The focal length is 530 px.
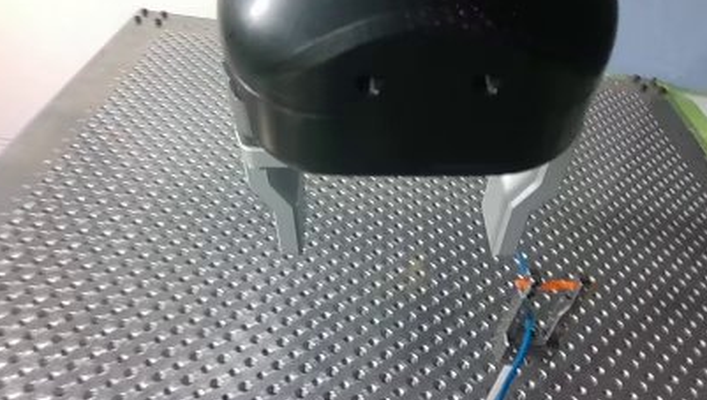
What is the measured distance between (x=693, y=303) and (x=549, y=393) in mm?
192

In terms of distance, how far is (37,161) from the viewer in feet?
1.763

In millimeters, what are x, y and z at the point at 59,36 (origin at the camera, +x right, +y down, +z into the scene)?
(-744, -414, 1378)

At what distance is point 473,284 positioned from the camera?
0.474 m

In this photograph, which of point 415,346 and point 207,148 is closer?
point 415,346

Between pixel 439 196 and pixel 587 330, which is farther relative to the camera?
pixel 439 196

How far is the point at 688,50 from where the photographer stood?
0.901m

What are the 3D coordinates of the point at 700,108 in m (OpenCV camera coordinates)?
(0.518, -0.137, 0.803)

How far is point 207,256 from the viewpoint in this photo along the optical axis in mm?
470

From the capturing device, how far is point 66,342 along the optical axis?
15.22 inches

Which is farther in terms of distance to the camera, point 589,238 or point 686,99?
point 686,99

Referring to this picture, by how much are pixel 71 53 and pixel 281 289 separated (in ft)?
4.113

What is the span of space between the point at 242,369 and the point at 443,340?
0.515 ft

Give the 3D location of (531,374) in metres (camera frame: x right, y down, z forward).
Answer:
(0.137, 0.134, 0.408)

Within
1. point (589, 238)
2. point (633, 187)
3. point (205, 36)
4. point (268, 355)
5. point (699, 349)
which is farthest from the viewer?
point (205, 36)

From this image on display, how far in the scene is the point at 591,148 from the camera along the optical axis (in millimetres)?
674

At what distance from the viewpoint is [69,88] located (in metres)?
0.643

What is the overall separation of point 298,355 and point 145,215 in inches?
8.09

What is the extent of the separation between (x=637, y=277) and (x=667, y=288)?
0.090ft

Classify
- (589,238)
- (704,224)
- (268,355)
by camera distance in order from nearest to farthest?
(268,355), (589,238), (704,224)

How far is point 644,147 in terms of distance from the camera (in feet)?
2.264

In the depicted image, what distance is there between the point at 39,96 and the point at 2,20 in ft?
0.706

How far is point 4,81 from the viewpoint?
148.0cm
